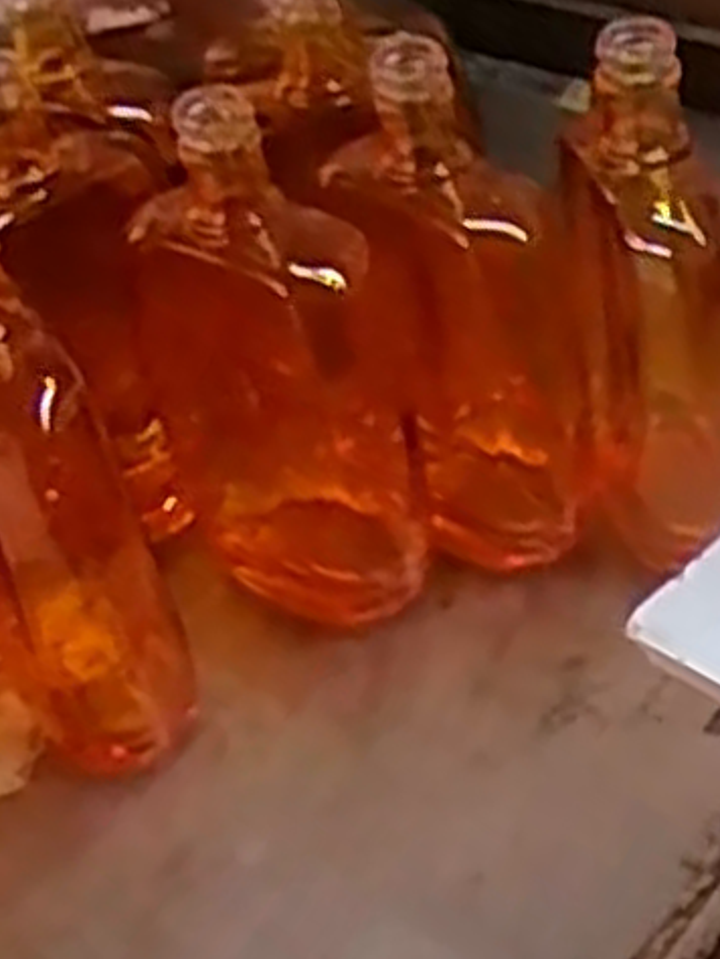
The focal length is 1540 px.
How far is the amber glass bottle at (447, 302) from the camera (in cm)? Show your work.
Endpoints: (379, 37), (554, 564)
Physical size ≈ 19.8 cm
Size in the image = √((554 - 379)² + (564 - 37)²) = 555 px
Distance = focal length × physical size / size in the image = 1540 × 19.8 / 555 = 54.9 cm
